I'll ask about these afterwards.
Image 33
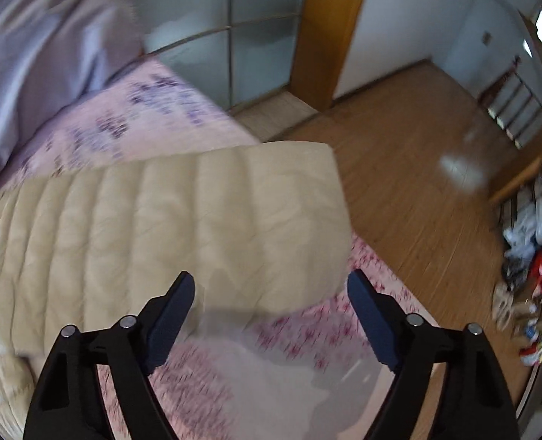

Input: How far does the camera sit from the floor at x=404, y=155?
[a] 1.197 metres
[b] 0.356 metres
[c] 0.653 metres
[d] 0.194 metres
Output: a
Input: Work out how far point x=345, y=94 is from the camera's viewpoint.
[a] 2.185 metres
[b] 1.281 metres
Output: b
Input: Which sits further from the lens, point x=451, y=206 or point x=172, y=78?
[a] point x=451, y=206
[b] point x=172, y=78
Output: a
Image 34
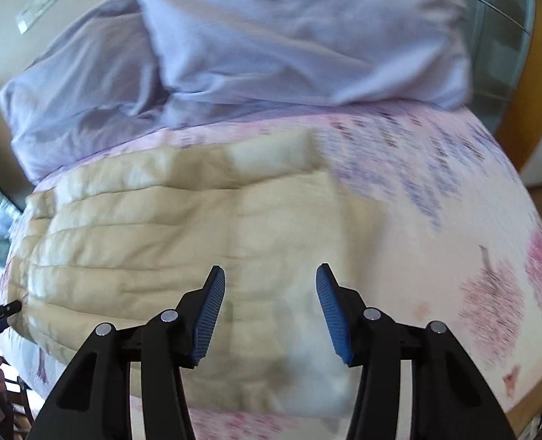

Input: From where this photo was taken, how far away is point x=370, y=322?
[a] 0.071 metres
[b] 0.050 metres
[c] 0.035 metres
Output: a
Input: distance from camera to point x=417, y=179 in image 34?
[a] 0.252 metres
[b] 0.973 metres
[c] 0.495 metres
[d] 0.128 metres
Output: a
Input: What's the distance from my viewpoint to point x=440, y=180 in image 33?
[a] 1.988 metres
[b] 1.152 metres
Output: b
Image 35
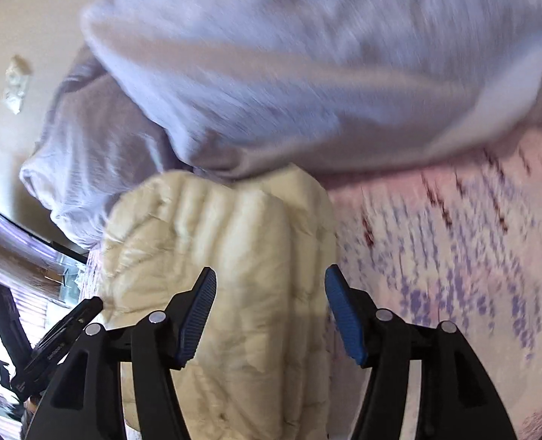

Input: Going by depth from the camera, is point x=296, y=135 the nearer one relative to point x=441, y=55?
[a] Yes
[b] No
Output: b
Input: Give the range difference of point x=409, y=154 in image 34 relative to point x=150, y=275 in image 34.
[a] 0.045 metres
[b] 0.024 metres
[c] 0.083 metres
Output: c
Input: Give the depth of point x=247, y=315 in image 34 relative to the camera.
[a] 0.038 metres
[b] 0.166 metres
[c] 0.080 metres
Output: b
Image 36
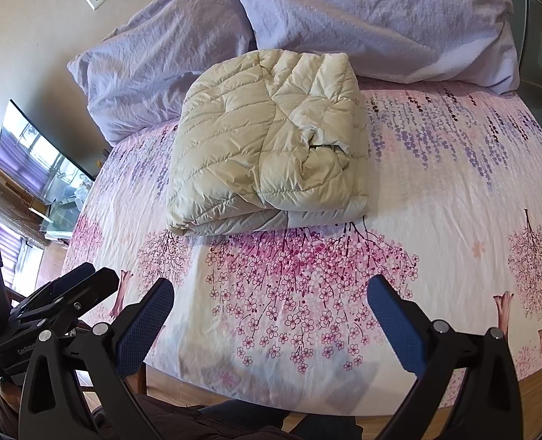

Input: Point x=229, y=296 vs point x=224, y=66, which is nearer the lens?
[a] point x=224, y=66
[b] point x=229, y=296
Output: b
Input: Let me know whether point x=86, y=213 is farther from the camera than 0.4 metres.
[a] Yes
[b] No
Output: a
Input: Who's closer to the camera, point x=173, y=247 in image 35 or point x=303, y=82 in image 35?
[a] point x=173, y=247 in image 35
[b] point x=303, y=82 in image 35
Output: b
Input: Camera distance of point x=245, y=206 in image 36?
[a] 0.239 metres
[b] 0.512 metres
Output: a
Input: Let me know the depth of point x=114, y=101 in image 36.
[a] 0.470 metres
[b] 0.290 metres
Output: a
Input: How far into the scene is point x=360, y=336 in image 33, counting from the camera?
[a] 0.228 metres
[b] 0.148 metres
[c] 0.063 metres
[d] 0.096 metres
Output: b
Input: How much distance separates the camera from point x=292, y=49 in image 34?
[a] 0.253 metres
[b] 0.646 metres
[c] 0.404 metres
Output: a
